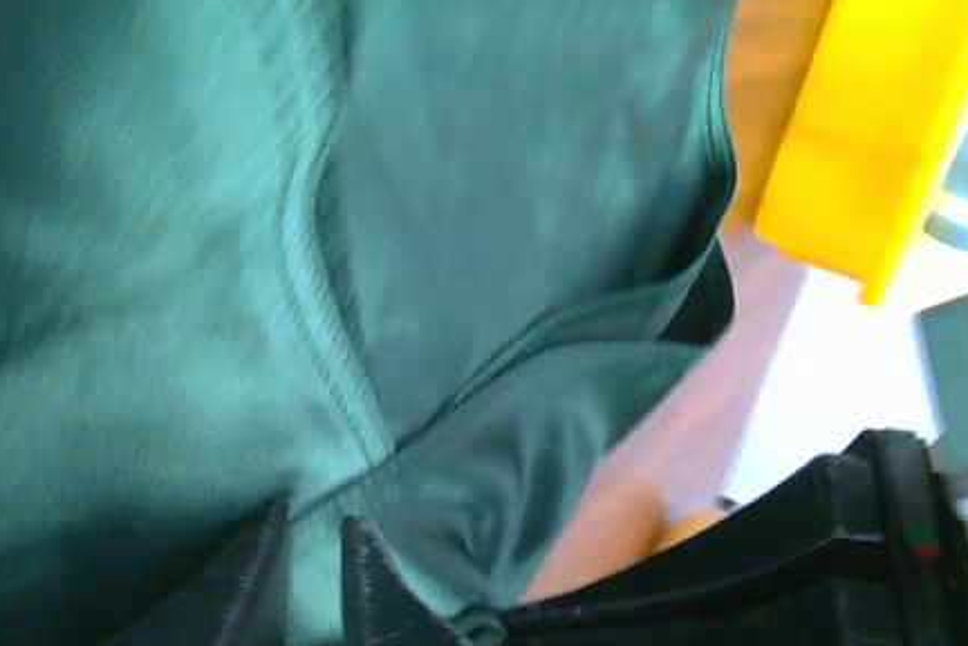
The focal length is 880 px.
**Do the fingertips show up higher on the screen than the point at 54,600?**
Yes.

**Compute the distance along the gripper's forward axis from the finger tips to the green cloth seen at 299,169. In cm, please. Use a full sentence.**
To be level with the green cloth seen at 299,169, the gripper must still advance 1.8 cm.

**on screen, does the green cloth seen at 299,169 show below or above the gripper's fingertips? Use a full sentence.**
In the shot, the green cloth seen at 299,169 is above the gripper's fingertips.

